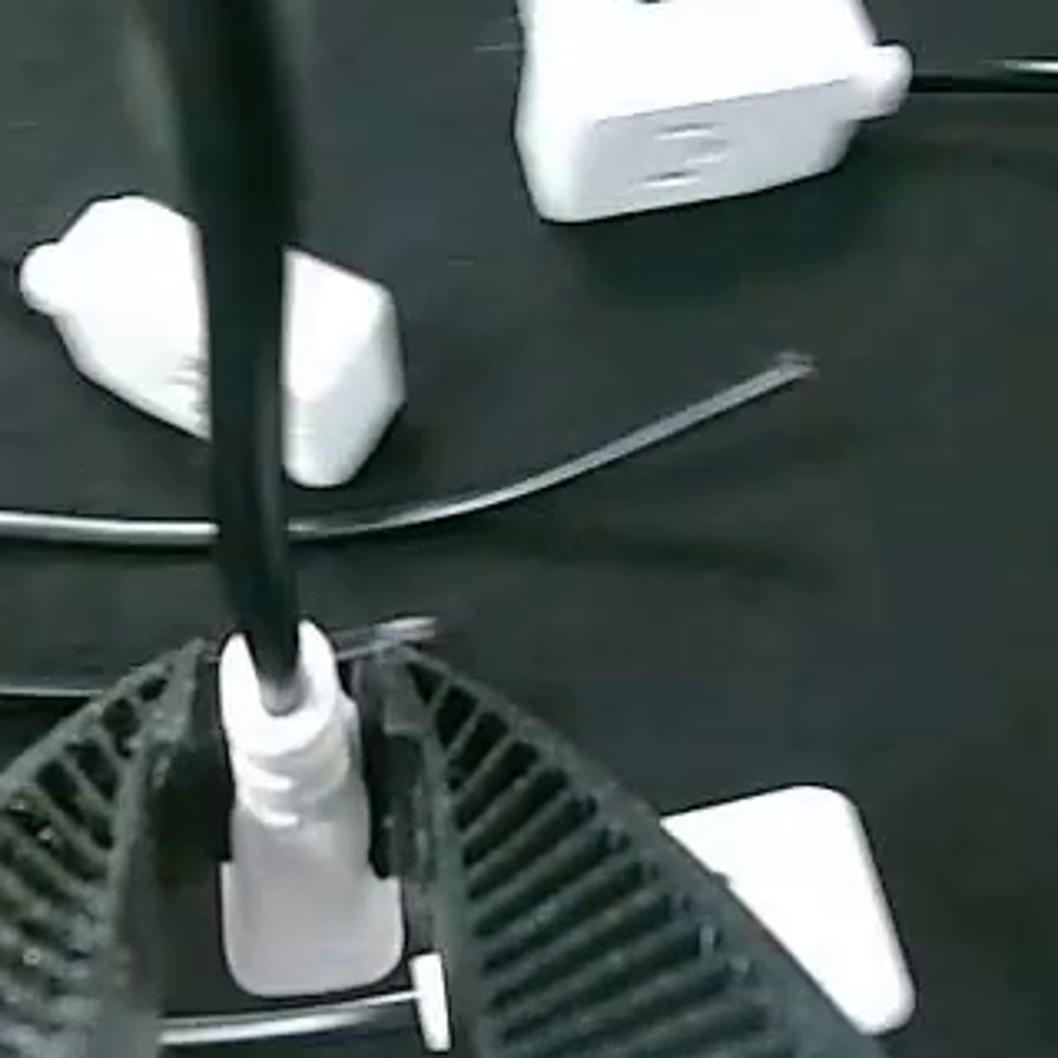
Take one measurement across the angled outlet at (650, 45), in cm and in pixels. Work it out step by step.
Actual size ≈ 5.5 cm
Edges: (522, 49), (877, 39)
Apparent size = √((877 − 522)² + (49 − 39)²) = 355 px
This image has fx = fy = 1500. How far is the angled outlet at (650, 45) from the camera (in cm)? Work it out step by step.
Distance = focal length × actual size ÷ apparent size = 1500 × 5.5 ÷ 355 = 23.2 cm
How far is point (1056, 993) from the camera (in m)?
0.192
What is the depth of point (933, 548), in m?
0.218
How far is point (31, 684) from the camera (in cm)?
21.5
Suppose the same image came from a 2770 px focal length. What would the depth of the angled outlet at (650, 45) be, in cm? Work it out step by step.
Distance = focal length × actual size ÷ apparent size = 2770 × 5.5 ÷ 355 = 42.9 cm
